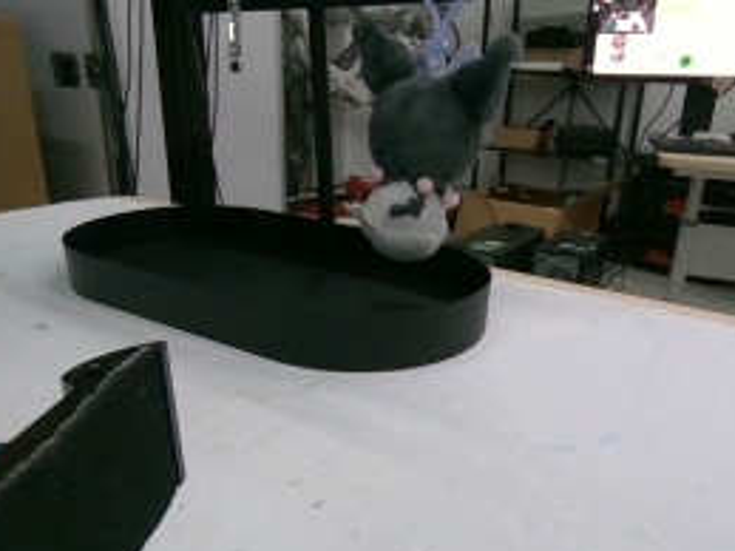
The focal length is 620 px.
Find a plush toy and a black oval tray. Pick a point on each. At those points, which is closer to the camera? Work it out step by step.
Plush toy: pixel (438, 92), depth ≈ 32.4 cm
Black oval tray: pixel (265, 279), depth ≈ 42.0 cm
Comparison: 32.4 < 42.0
Closer to the camera: plush toy
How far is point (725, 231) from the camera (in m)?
1.675
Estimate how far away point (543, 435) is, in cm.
25.2
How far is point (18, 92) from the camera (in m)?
1.722
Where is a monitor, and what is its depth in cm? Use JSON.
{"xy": [662, 38], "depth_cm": 150.1}
